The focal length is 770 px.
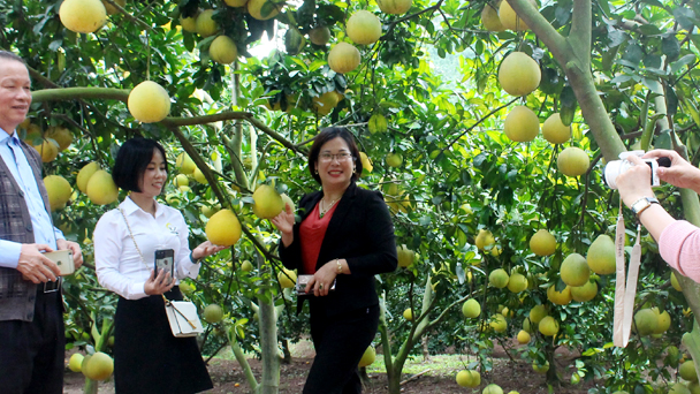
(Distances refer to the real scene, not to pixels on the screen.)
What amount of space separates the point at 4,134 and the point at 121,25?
111cm

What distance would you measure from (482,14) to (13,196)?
1690mm

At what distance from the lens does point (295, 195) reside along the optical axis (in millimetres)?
4663

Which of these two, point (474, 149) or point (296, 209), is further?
point (474, 149)

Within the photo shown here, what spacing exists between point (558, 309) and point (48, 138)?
146 inches

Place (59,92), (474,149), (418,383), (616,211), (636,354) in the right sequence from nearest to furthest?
(59,92) → (616,211) → (636,354) → (474,149) → (418,383)

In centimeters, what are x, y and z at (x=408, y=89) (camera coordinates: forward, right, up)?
(501, 38, 70)

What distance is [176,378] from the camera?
316 centimetres

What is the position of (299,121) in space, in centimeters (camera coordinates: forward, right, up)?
(511, -33, 50)

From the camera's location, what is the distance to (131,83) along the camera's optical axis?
3304 millimetres

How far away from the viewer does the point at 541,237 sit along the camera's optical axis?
3428 millimetres

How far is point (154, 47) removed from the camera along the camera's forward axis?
166 inches

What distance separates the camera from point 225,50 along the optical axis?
277 cm

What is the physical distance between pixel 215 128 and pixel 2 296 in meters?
2.90

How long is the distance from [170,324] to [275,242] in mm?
1735

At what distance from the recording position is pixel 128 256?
319 centimetres

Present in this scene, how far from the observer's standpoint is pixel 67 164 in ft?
13.6

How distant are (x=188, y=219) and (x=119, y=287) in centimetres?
111

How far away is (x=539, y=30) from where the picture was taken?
2139 mm

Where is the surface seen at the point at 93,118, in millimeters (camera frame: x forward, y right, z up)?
(3453, -1134, 350)

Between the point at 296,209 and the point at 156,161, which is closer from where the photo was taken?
the point at 156,161

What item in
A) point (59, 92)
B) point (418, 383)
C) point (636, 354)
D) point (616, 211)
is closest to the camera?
point (59, 92)

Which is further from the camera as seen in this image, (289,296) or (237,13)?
(289,296)
